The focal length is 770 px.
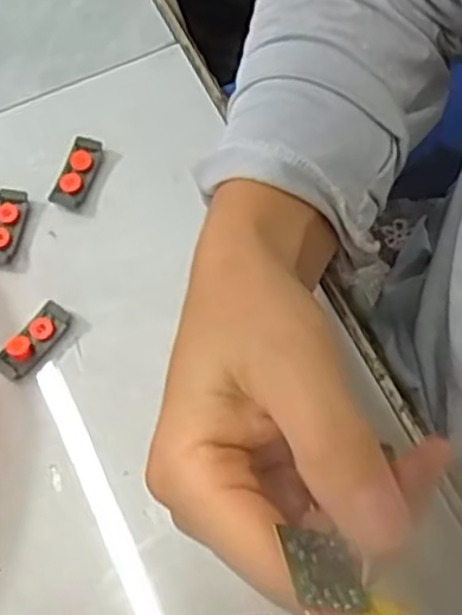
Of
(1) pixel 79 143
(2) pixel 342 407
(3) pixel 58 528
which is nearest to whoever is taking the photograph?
(2) pixel 342 407

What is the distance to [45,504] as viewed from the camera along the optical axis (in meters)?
0.303

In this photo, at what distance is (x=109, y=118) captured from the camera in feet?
1.218

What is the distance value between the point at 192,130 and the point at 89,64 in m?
0.066

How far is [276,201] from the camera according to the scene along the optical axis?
25.9 centimetres

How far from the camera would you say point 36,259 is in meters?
0.339

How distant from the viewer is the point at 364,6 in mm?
305

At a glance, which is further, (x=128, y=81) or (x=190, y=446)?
(x=128, y=81)

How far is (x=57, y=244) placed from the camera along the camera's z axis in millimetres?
344

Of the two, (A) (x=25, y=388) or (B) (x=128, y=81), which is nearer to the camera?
(A) (x=25, y=388)

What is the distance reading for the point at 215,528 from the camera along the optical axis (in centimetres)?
18.9

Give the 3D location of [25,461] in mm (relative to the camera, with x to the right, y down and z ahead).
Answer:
(-79, 60, 309)

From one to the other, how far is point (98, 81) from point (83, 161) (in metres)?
0.052

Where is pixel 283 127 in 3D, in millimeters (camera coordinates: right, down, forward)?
(19, -65, 276)

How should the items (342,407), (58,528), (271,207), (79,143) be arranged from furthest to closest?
(79,143) > (58,528) > (271,207) > (342,407)

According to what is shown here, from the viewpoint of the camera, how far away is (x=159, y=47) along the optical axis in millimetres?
386

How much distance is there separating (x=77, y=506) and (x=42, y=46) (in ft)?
0.746

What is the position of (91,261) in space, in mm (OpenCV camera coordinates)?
(-59, -20, 339)

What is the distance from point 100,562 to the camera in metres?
0.293

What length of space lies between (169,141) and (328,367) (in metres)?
0.208

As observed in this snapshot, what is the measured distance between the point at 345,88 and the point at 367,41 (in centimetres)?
2.5

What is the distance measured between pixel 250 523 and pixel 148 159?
21.6 centimetres

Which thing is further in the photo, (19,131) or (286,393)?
(19,131)
